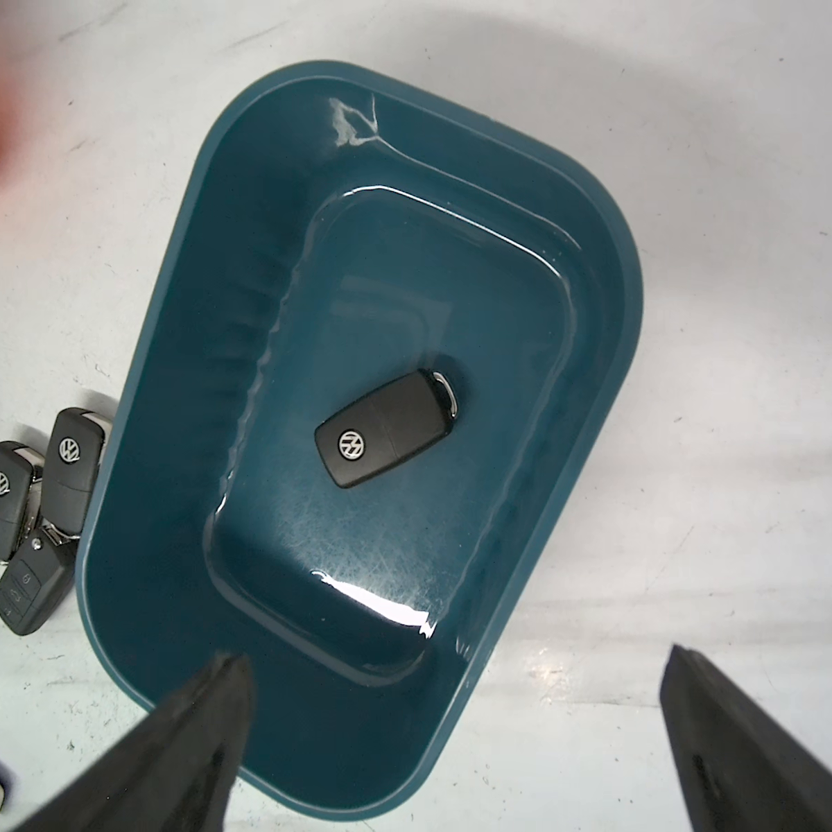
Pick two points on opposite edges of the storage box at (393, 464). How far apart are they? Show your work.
Physical size: about 16.9 cm
Edge pixels: (137, 345), (548, 537)
Size in pixels = sqrt((548 - 137)^2 + (537 - 345)^2) = 454 px
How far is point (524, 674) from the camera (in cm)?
23.0
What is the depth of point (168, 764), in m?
0.072
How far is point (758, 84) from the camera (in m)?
0.189
